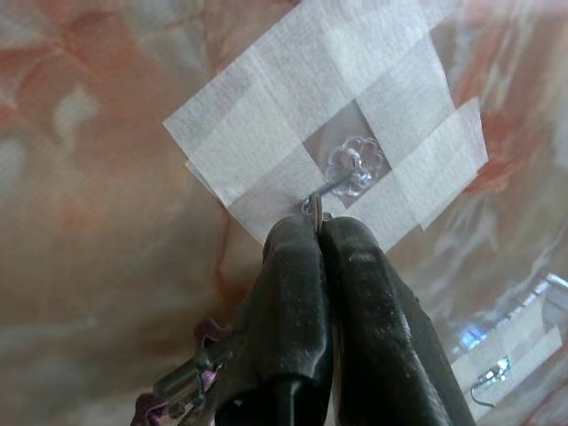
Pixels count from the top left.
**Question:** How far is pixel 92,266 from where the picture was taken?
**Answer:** That's 11.1 cm.

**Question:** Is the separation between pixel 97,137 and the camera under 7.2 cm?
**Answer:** No.

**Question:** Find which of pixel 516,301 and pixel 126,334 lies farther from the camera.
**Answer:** My answer is pixel 516,301.

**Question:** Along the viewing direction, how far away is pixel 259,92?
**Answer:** About 11.0 cm from the camera.

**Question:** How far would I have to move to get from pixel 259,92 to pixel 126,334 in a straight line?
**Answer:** roughly 9.3 cm

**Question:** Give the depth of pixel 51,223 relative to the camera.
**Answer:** 10.1 cm or so.

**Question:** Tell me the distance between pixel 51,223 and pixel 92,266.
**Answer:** About 1.8 cm apart.

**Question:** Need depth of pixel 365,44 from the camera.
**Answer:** The depth is 11.7 cm.

